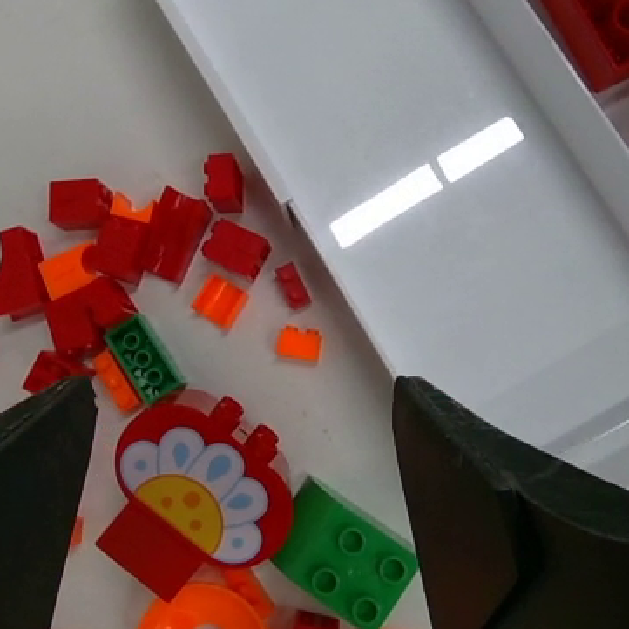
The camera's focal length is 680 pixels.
From the tips of the fingers, how far forward along the approach axis is the small orange brick at (297, 342)? No need to be exact. Use a full sentence. Depth-wise, along the approach, the small orange brick at (297, 342) lies in front of the fingers by 0.07 metres.
How far laterally do the gripper fingers have to travel to be aligned with the small orange brick at (297, 342)? No need to be exact. Use a full sentence. The arm's lateral step to align the jaws with the small orange brick at (297, 342) is 0.02 metres to the right.
Would the hand remain short of the white tray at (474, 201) following a 0.08 metres forward move along its axis? Yes or no? yes
you're the gripper. is the green lego brick at (342, 558) less than 0.14 metres from your fingertips? Yes or no? yes
